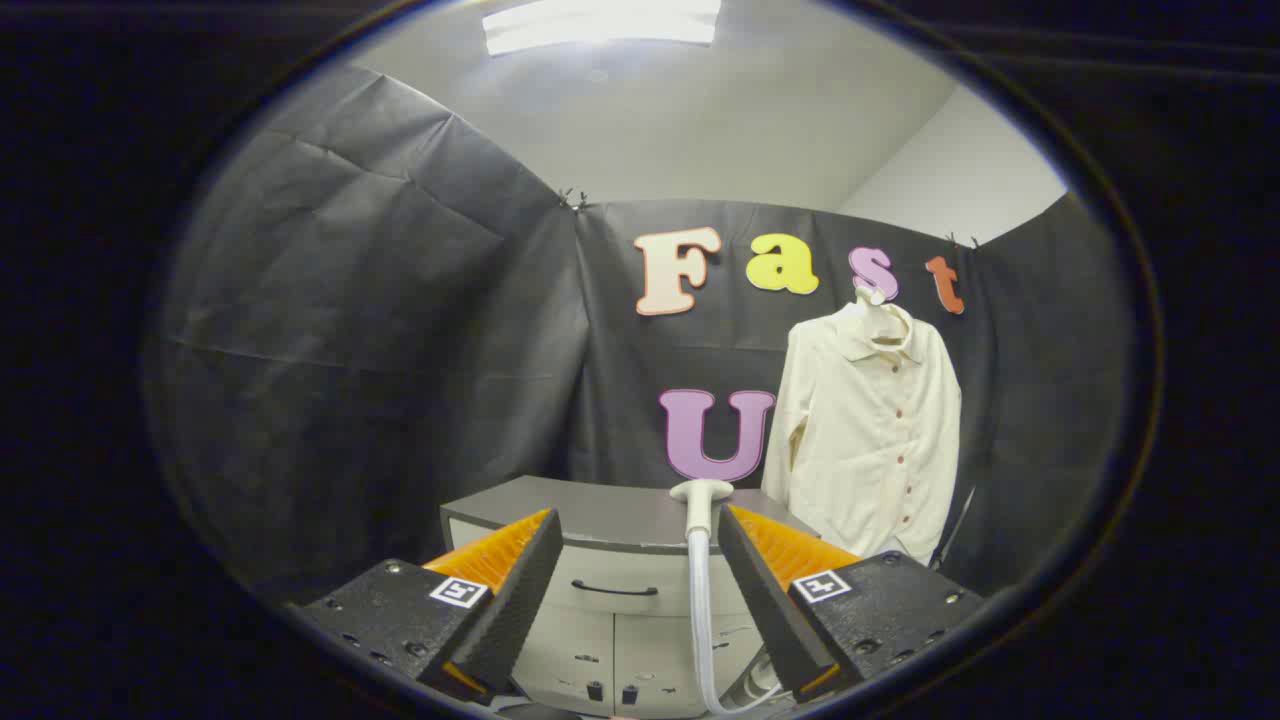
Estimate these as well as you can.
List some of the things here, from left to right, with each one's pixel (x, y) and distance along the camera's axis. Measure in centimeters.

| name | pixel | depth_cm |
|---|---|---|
| purple letter U | [686, 409] | 89.3 |
| yellow letter a | [781, 261] | 93.5 |
| white long-sleeve shirt | [862, 449] | 47.6 |
| purple letter s | [870, 266] | 91.0 |

